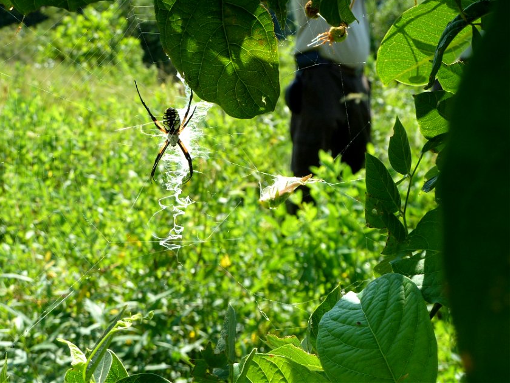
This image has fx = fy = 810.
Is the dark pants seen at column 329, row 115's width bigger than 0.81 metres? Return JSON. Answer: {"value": false}
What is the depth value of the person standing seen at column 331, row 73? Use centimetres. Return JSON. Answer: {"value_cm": 378.2}
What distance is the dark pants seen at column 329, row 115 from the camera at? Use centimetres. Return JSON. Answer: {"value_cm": 374.1}
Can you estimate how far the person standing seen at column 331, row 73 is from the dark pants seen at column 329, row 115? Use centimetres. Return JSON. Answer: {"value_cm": 20.2}
